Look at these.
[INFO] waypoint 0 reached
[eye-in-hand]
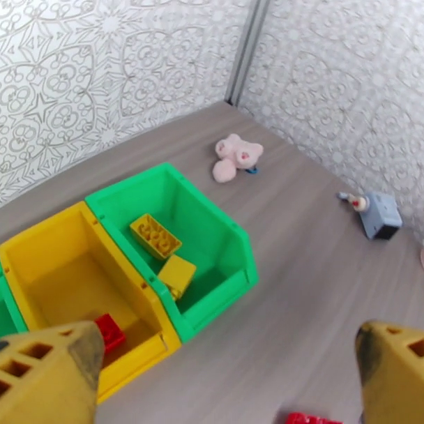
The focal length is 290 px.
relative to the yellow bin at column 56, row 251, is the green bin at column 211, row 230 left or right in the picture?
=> right
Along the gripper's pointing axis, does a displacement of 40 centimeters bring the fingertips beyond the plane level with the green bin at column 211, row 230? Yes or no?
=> yes
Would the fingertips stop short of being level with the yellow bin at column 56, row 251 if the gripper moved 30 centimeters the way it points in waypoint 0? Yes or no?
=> no
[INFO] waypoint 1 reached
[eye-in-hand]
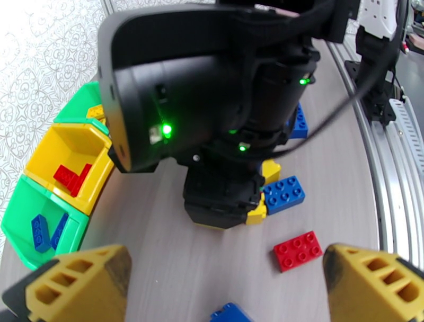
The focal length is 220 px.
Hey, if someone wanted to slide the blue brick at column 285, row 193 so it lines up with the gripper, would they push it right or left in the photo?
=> left
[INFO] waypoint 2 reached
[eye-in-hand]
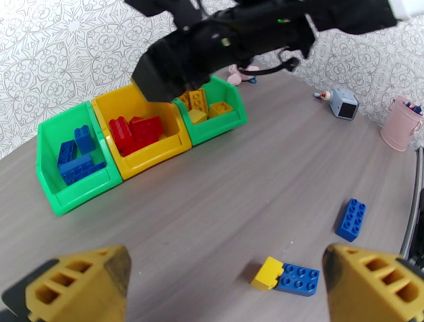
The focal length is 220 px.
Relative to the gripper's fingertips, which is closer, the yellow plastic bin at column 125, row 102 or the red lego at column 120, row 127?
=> the red lego
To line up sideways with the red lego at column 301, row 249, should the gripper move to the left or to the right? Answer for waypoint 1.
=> right
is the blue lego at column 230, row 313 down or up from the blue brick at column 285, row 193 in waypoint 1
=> down
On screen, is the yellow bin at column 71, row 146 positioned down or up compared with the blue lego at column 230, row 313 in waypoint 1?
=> up
